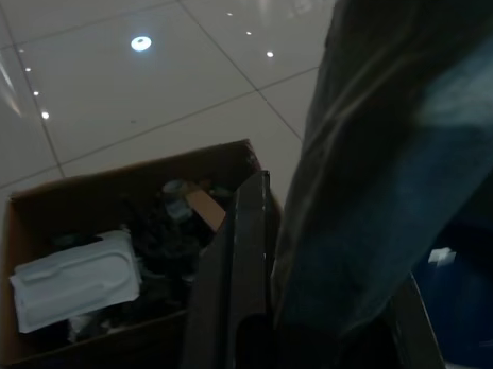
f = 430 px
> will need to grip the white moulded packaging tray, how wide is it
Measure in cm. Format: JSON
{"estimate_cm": 11.0}
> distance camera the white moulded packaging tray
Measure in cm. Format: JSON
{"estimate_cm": 69.8}
